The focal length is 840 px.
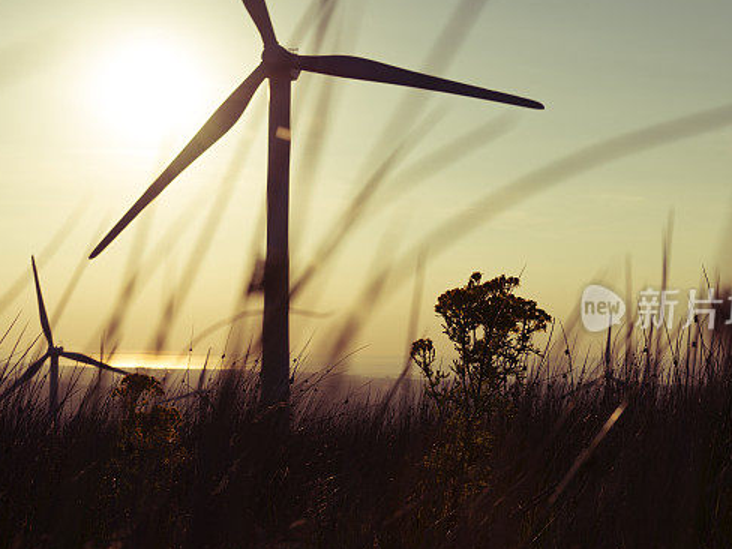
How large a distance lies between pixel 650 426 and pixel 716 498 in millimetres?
528

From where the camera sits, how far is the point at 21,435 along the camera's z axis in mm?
5639

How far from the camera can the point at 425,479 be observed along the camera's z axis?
5.32 metres

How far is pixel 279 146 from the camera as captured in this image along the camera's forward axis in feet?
27.5

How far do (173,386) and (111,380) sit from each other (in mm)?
2888

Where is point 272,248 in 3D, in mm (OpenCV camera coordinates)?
(-284, -79, 2533)

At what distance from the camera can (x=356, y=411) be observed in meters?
9.50

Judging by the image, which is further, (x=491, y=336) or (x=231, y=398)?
(x=491, y=336)

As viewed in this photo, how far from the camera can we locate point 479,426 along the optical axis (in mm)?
5895

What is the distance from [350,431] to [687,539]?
6406 mm

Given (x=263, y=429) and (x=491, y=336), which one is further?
(x=491, y=336)

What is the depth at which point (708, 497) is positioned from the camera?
4298mm

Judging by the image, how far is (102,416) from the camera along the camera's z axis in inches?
253

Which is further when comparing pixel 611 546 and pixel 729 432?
pixel 729 432

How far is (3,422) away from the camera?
5105 millimetres

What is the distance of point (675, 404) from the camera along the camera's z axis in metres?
6.19

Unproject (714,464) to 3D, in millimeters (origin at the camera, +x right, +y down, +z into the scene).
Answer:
(1974, 1080, 4872)

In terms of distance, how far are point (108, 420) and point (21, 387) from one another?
1028mm

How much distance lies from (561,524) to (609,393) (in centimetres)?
388

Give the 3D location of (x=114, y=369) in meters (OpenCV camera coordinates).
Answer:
(-1.11, 0.42, 3.65)

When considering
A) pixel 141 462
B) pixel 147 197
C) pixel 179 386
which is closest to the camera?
pixel 141 462

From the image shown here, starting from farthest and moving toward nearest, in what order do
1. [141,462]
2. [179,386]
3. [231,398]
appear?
[179,386] → [141,462] → [231,398]

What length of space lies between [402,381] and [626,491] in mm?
1179
